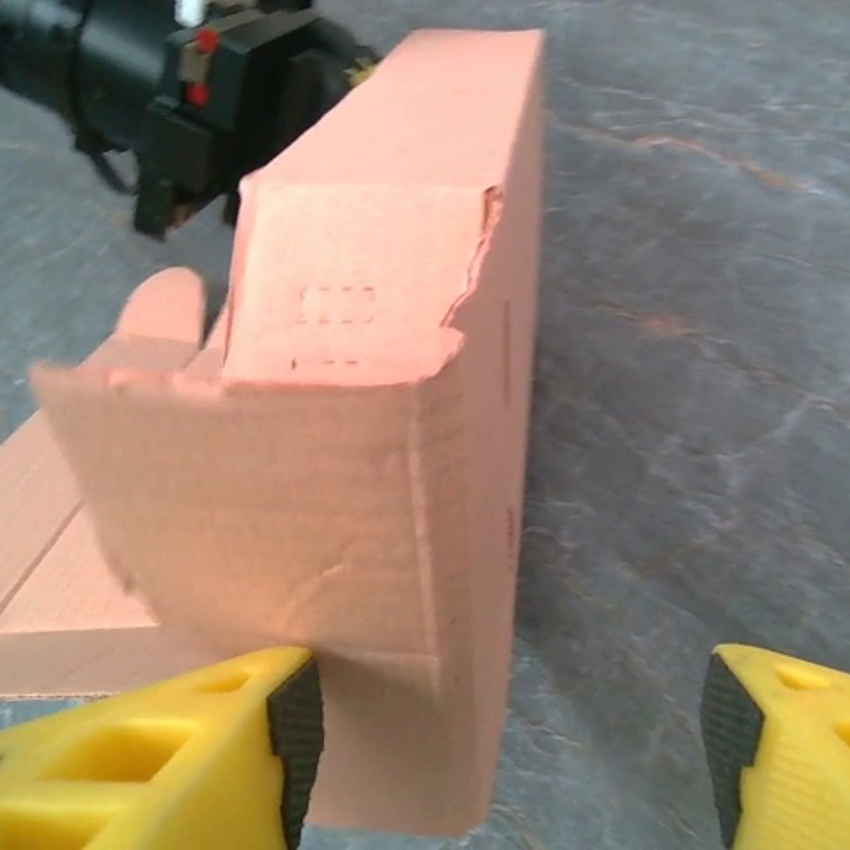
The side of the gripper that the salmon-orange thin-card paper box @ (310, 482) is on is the left.
